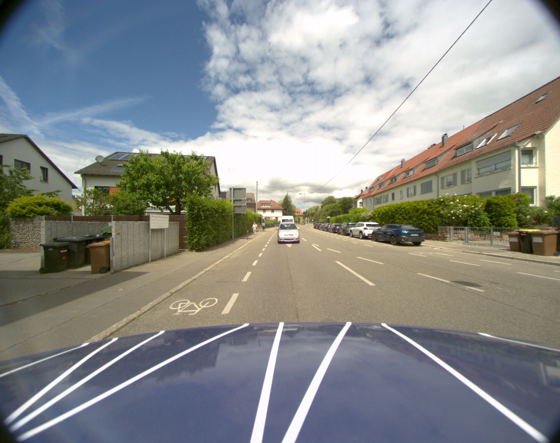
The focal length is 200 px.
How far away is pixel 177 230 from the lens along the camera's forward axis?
10003 millimetres

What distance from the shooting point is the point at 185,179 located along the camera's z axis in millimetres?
10921

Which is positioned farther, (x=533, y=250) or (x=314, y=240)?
(x=314, y=240)

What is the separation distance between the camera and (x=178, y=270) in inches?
285

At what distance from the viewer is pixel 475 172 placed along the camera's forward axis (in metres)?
18.1

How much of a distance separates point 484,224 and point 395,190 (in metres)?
23.6

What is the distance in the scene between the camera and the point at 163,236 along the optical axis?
8.90 m

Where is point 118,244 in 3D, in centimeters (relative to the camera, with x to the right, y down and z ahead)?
(-529, 77, 656)

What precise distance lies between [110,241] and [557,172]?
27.4 meters

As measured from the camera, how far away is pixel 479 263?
26.4 feet

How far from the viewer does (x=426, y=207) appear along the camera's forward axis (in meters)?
15.7

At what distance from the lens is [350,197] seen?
48.7 m

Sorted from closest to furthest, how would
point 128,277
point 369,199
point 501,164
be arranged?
point 128,277 → point 501,164 → point 369,199

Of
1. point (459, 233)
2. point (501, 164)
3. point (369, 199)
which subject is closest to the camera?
point (459, 233)

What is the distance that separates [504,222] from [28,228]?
29.2 m

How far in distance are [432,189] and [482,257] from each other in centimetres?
2004

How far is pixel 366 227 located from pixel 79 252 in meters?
18.5

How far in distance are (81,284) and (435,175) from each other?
108ft

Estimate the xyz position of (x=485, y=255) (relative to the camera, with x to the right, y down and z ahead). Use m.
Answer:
(10.08, 1.67, 9.67)

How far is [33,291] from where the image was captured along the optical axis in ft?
16.4

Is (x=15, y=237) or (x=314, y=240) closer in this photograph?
(x=15, y=237)

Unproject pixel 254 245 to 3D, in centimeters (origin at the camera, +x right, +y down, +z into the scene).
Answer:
(-190, 181, 1484)

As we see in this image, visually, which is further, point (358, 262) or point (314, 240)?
point (314, 240)
